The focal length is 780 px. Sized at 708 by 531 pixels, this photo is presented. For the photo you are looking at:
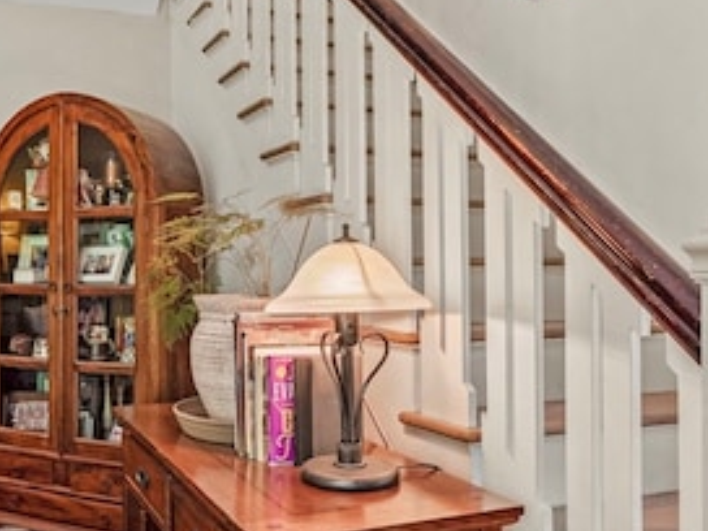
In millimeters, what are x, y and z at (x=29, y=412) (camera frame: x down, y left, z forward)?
(584, 1290, 2948)

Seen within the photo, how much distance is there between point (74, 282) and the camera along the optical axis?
2.88 meters

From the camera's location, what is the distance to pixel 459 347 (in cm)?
167

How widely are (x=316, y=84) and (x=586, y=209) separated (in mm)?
1080

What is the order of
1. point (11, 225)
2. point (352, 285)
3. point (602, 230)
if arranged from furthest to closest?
1. point (11, 225)
2. point (352, 285)
3. point (602, 230)

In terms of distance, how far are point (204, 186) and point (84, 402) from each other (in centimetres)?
101

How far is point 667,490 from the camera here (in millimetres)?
1863

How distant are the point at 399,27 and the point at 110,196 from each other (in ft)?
5.09

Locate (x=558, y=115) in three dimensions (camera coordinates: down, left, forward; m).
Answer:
(-0.42, -0.55, 2.31)

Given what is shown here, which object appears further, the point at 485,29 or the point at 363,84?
the point at 485,29

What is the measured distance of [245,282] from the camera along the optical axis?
2.79 meters

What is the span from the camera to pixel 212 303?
204 centimetres

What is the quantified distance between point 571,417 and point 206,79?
2.30 meters

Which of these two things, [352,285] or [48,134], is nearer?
[352,285]

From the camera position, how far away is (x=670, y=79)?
2.01 metres

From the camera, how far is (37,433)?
2.91 metres

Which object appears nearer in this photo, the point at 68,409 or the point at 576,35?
the point at 576,35

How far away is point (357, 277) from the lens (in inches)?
62.2

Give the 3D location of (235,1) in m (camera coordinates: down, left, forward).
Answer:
(-0.98, 0.45, 2.88)

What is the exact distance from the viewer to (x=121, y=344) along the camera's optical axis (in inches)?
115

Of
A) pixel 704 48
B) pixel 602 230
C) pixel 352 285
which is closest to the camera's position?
pixel 602 230

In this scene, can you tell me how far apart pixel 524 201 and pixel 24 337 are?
225cm

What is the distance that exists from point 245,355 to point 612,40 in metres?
1.25
